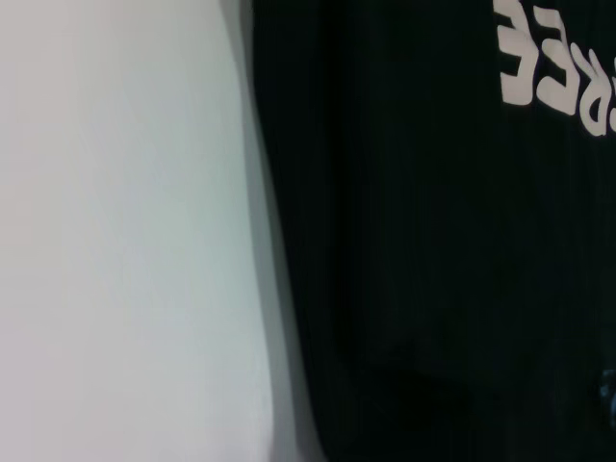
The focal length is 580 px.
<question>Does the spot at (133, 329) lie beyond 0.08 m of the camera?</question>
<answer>yes</answer>
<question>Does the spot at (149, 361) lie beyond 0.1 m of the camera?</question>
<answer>yes</answer>
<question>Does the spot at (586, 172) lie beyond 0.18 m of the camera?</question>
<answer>yes</answer>
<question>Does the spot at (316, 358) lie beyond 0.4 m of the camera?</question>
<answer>no</answer>
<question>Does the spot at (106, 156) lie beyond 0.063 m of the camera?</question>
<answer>yes</answer>
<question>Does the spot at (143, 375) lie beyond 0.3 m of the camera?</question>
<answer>no</answer>
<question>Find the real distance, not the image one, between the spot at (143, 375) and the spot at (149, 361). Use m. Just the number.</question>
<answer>0.004</answer>
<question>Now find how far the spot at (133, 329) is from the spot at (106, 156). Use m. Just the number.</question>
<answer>0.043</answer>
